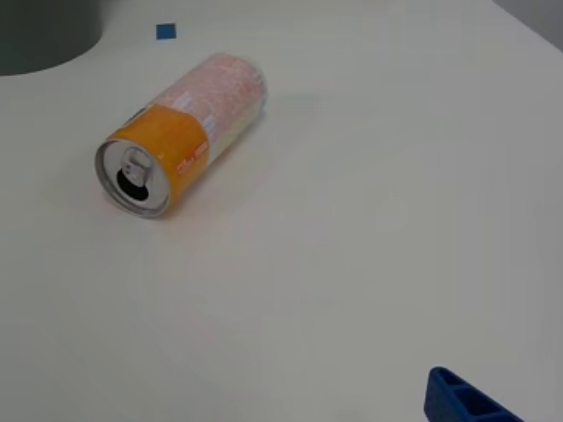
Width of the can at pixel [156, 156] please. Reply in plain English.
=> The can at pixel [156, 156] is approximately 5 cm in width.
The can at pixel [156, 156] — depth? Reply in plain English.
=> The can at pixel [156, 156] appears at a camera distance of 33 cm.
